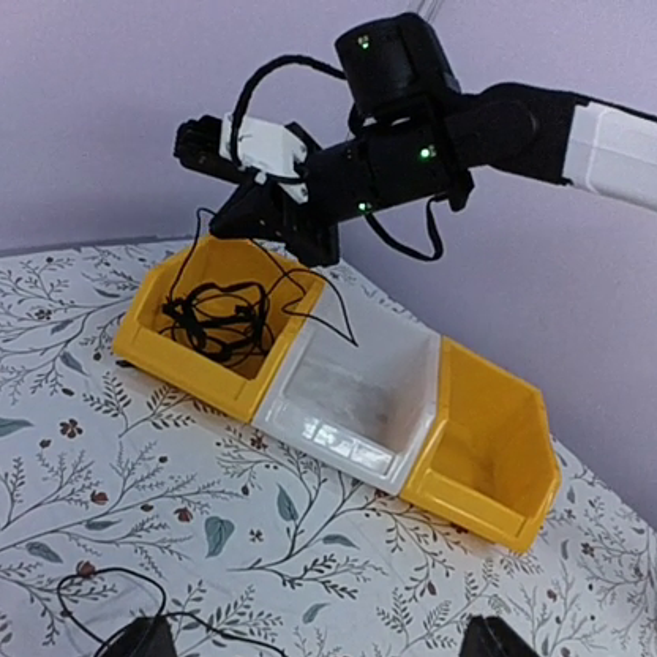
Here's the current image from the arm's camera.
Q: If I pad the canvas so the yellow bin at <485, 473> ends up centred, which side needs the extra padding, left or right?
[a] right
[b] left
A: [a] right
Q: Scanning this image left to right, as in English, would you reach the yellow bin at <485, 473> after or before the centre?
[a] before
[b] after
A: [b] after
